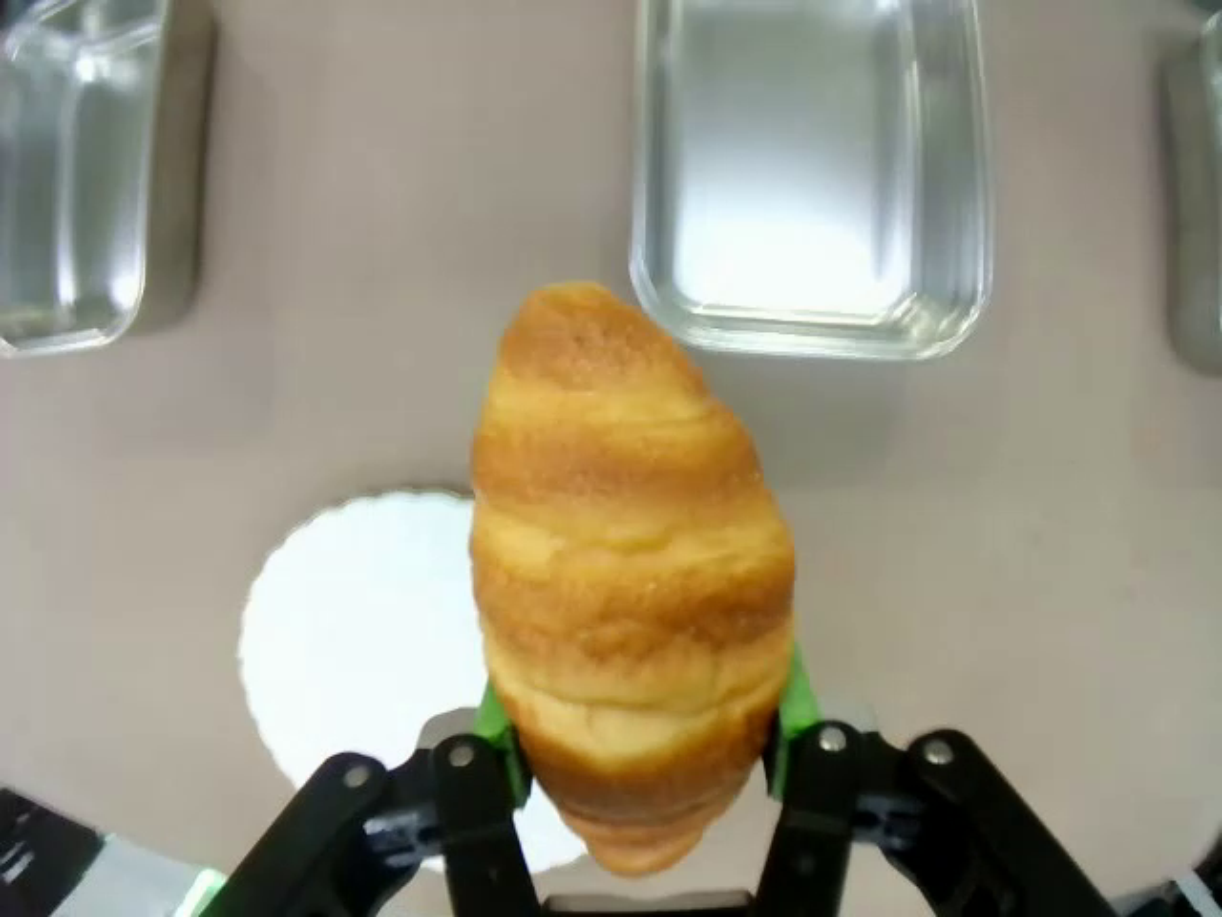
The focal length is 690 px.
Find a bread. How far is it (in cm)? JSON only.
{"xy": [632, 554], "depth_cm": 9.9}
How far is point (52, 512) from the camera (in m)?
0.325
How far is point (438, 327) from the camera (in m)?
0.287
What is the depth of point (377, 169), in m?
0.272
